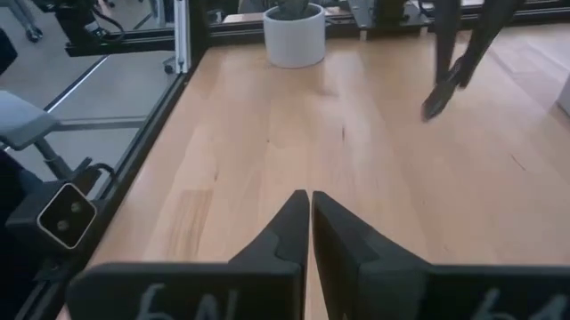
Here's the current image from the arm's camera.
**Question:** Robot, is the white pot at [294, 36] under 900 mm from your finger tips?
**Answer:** Yep.

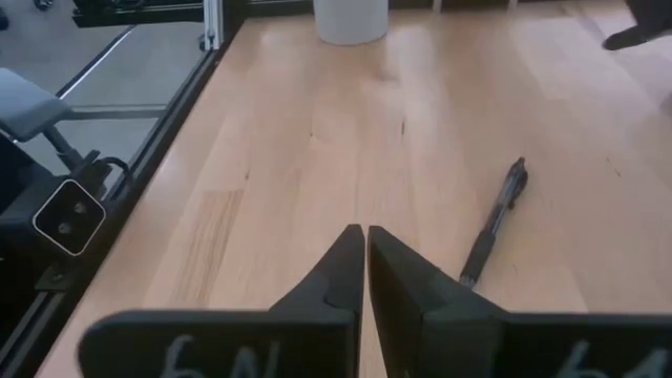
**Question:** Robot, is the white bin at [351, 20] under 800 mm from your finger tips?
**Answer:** Yep.

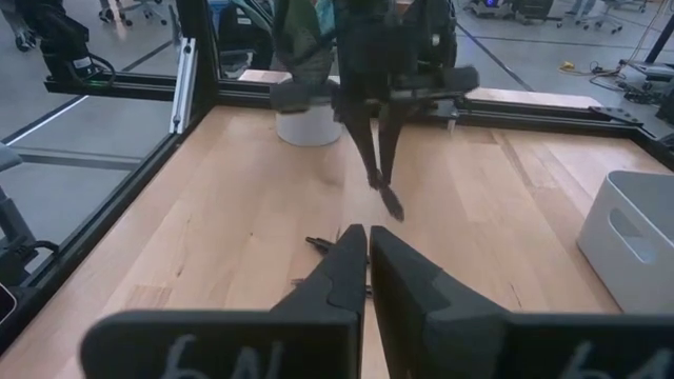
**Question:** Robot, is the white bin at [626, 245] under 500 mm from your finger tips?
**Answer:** Yep.

